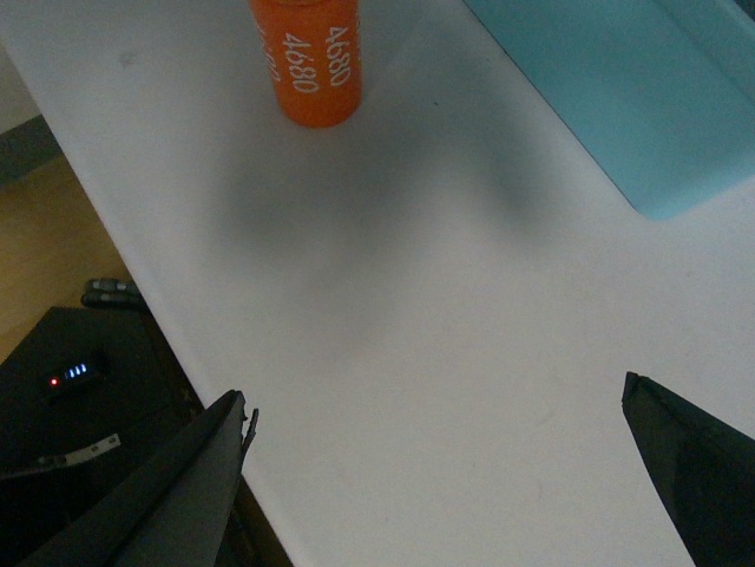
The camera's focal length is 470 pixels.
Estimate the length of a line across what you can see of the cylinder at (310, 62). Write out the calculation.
True span ~ 4.2 cm
Endpoints: (266, 64), (359, 60)
Span in the image = sqrt((359 - 266)**2 + (64 - 60)**2) = 93 px
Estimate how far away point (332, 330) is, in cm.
22.5
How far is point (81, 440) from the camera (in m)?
0.725
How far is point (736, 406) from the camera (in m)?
0.222
